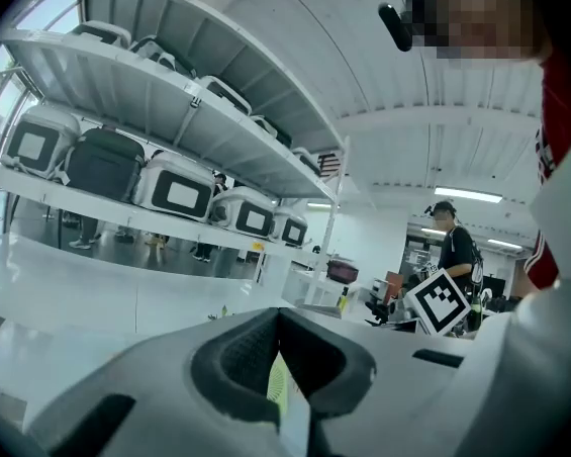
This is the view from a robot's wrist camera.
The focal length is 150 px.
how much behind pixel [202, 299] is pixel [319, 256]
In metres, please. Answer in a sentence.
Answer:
The distance from the camera to pixel [319, 256] minus the distance to pixel [202, 299] comes out to 0.3 m.
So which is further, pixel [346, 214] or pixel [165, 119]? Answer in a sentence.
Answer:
Comparing pixel [165, 119] and pixel [346, 214], the more distant object is pixel [346, 214].
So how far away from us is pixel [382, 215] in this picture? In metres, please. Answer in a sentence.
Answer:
From where the picture was taken, pixel [382, 215] is about 4.3 m away.
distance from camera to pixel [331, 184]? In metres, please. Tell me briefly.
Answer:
Along the camera's viewing axis, pixel [331, 184] is 4.3 m out.
